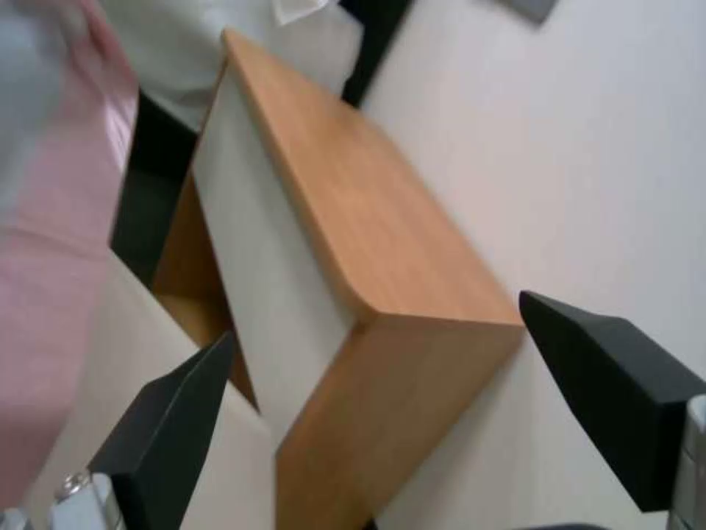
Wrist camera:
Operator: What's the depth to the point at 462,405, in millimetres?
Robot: 521 millimetres or so.
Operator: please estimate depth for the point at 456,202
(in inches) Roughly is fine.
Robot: Depth: 23 inches.
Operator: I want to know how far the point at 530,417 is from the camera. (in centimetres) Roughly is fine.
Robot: About 48 centimetres from the camera.
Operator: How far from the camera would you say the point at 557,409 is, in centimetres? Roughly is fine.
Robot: About 46 centimetres from the camera.
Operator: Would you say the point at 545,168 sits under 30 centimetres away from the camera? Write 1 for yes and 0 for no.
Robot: 0
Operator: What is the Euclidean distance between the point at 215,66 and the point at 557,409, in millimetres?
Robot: Best guess: 611 millimetres.
